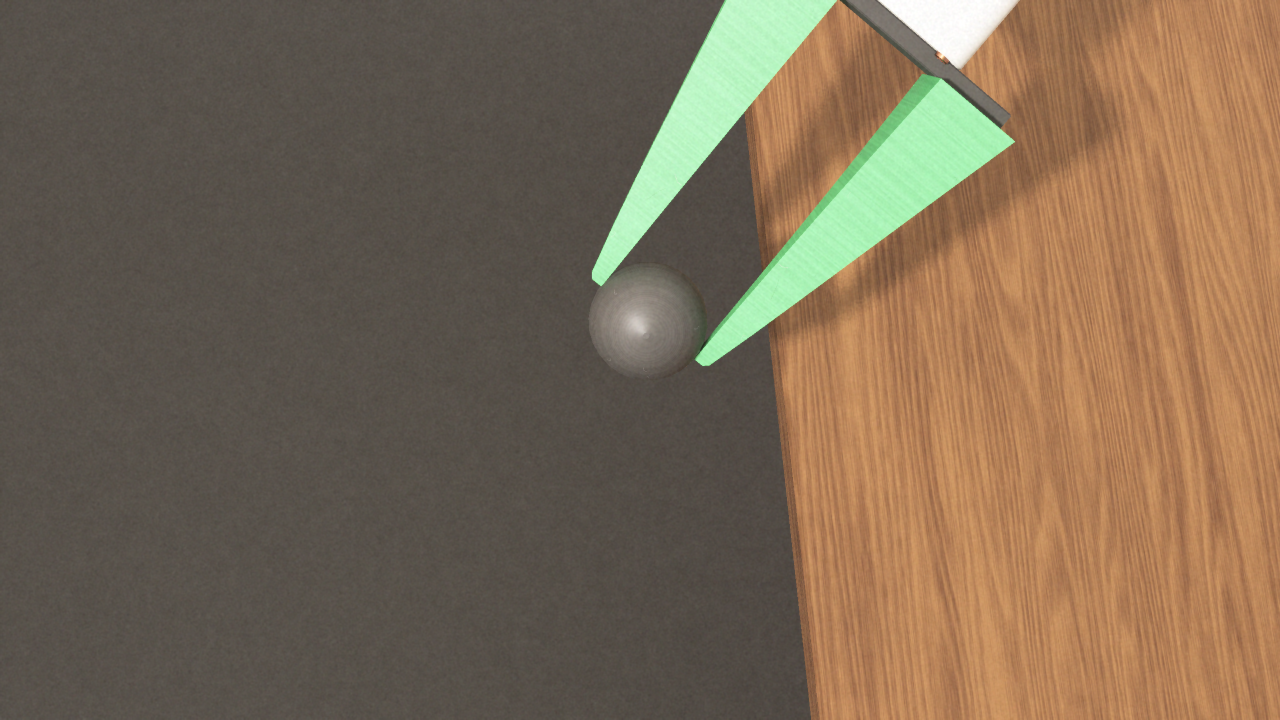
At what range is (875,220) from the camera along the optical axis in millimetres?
406

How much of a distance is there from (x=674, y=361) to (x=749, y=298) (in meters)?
0.033

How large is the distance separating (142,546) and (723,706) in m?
0.547

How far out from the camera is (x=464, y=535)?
1.166m

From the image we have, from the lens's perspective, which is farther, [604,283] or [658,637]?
[658,637]

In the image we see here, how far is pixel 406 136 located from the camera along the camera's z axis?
1.244 metres

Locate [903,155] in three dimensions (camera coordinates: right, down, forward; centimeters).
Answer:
(8.2, -6.4, 39.7)

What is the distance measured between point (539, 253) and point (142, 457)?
41.4cm

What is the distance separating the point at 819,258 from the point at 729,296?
80.5cm

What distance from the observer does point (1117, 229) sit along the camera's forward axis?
58.2 centimetres

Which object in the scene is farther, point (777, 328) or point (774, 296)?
point (777, 328)

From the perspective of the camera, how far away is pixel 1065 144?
59.0 cm

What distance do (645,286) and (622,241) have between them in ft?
0.059

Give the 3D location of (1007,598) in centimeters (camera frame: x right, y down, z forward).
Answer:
(15.8, 10.3, 54.7)

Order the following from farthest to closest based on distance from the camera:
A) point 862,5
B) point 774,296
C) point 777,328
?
point 777,328 > point 774,296 > point 862,5

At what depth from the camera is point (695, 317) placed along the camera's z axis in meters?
0.414

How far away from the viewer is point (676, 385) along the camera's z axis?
1.198m

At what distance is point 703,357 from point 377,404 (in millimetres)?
810

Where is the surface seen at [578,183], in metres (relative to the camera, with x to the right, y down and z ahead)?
(-0.060, -0.172, 1.237)

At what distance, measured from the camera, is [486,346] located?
1203 millimetres

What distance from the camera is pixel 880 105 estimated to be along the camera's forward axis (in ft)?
1.944

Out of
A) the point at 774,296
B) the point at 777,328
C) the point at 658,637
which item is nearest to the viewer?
the point at 774,296

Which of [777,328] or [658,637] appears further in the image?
[658,637]
